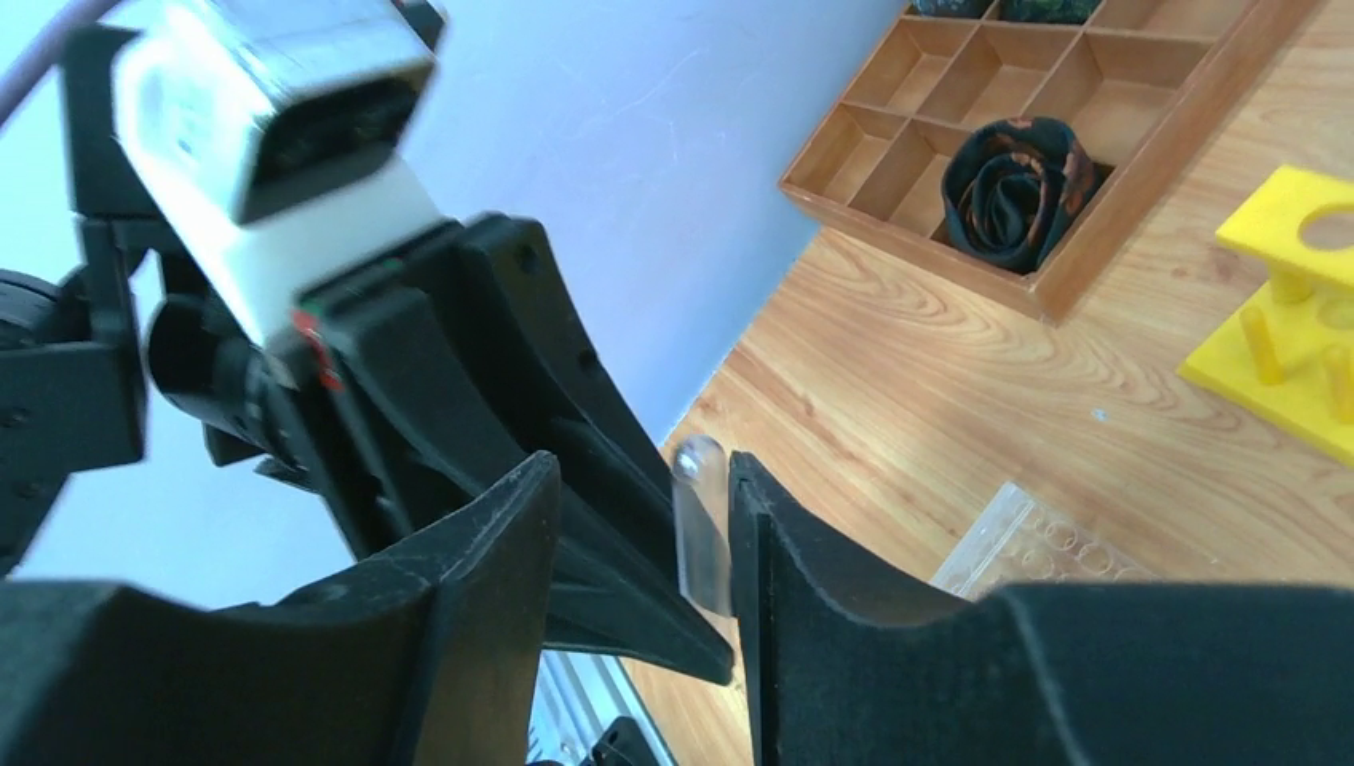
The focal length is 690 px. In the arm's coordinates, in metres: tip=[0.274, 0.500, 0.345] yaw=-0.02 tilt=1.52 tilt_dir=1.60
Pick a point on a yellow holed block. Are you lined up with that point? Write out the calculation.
Yellow holed block: pixel (1271, 359)
Going straight down, the gripper lands at: (684, 491)
Gap right in the image ~ 0.138 m
Gap up in the image ~ 0.133 m
Image right, in the arm's axes = (cos(yaw), sin(yaw)) = (cos(-0.02), sin(-0.02)) = (1.000, -0.020)
Image up, in the arm's axes = (-sin(yaw), cos(yaw)) = (0.020, 1.000)
Move = gap right * image right + gap up * image up = 0.138 * (1.000, -0.020) + 0.133 * (0.020, 1.000) = (0.141, 0.130) m
New position = tip + move = (0.274, 0.500) + (0.141, 0.130) = (0.415, 0.630) m
Distance to move = sqrt(0.141**2 + 0.130**2) = 0.192 m
Lined up (within 0.02 m)? 0.192 >= 0.02, so no
